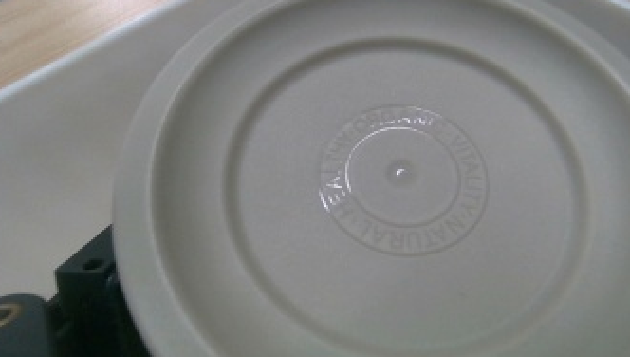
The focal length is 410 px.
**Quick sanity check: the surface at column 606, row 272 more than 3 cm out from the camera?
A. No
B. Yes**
B.

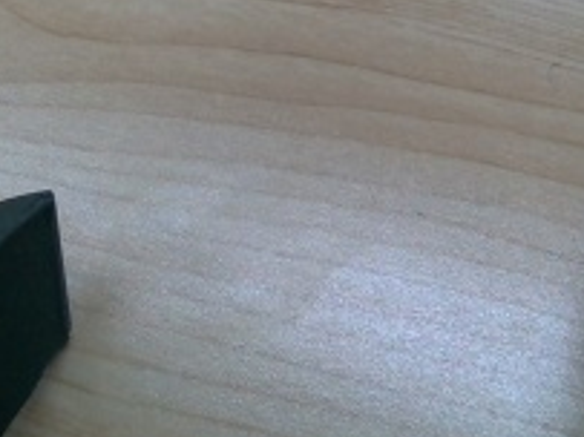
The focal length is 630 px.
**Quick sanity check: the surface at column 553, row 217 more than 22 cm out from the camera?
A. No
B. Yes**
A.

